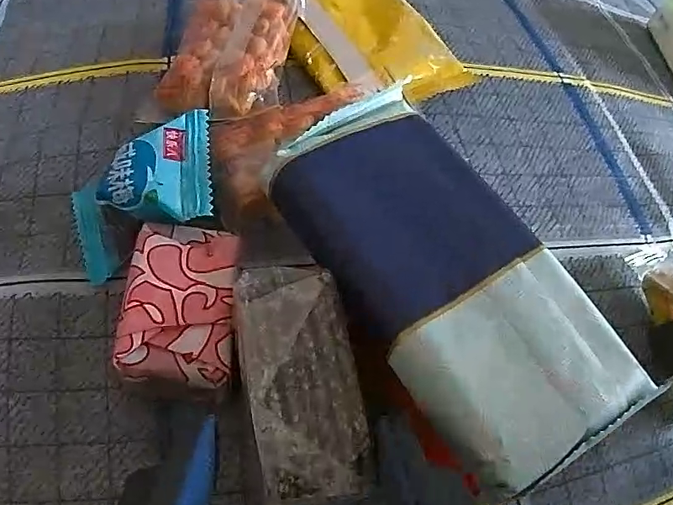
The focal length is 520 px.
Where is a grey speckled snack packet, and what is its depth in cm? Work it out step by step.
Location: (298, 371)
Edge pixels: (246, 392), (358, 384)
Apparent size = √((358 - 246)² + (392 - 384)²) = 112 px
Physical size ≈ 2.6 cm
Distance from the camera = focal length × physical size / apparent size = 520 × 2.6 / 112 = 12.1 cm
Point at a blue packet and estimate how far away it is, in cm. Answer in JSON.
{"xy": [158, 177], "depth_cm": 14.5}
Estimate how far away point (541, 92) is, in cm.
23.3
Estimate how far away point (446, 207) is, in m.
0.13
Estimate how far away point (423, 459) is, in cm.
9.4
